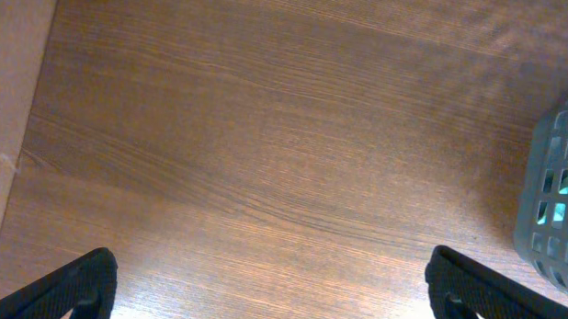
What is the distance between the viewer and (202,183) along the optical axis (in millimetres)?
389

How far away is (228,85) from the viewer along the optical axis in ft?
1.287

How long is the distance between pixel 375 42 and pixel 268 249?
30.0 cm

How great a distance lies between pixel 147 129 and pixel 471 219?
433 millimetres

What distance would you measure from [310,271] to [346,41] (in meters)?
0.300

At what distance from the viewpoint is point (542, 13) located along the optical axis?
37.7 cm

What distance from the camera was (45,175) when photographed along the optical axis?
400 millimetres

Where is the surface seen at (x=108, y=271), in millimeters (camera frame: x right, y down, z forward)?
(-46, 30, 78)

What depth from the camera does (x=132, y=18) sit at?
402 millimetres

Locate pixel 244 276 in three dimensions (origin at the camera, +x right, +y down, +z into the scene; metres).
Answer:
(-0.050, 0.150, 0.383)

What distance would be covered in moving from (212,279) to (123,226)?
0.450 feet

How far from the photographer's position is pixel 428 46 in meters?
0.382

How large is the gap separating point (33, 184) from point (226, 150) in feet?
0.884

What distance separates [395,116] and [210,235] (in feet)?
0.932

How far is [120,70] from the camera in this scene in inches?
15.74

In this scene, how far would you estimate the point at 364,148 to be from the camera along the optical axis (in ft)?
1.252

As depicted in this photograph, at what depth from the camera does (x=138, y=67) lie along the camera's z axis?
0.399 meters

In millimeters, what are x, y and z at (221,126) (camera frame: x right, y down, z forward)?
(-82, -43, 391)
